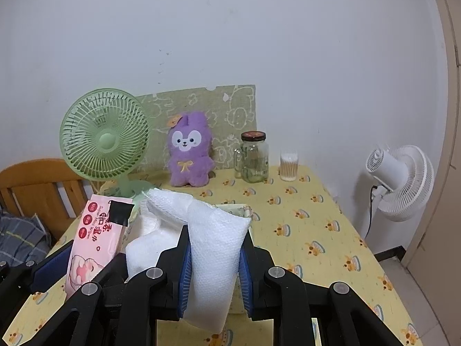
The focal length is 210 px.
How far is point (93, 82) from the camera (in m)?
0.599
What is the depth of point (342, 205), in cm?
79.5
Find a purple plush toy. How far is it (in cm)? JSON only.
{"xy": [189, 139], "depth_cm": 60.8}
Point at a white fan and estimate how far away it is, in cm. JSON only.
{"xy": [397, 177], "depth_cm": 52.1}
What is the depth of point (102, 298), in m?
0.064
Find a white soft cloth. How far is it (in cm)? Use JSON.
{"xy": [216, 233], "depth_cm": 10.1}
